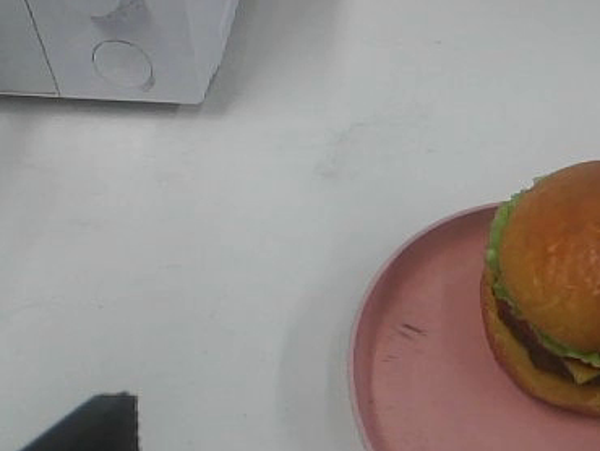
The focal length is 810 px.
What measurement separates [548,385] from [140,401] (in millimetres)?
193

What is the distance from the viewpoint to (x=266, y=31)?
0.589 meters

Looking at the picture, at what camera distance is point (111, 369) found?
40.9 cm

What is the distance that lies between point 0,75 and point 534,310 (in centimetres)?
36.1

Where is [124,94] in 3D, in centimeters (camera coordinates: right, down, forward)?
(-10.8, -8.0, 51.7)

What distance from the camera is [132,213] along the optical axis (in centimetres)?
47.9

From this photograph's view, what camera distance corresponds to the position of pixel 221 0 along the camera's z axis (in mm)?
537

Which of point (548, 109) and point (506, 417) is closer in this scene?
point (506, 417)

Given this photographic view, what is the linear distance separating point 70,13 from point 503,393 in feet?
1.036

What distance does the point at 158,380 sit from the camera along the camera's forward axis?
1.322 feet

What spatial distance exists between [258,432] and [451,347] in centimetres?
10.3

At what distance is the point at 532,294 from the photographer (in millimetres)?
322

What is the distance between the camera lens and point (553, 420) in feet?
1.219

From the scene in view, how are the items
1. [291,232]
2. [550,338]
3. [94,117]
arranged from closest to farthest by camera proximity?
1. [550,338]
2. [291,232]
3. [94,117]

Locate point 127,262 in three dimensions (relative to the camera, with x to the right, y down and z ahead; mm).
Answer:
(-94, 20, 454)

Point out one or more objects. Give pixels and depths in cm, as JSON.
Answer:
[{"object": "pink plate", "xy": [458, 450], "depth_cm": 36.3}]

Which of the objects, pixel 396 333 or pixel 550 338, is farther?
pixel 396 333

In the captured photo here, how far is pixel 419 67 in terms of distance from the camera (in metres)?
0.555
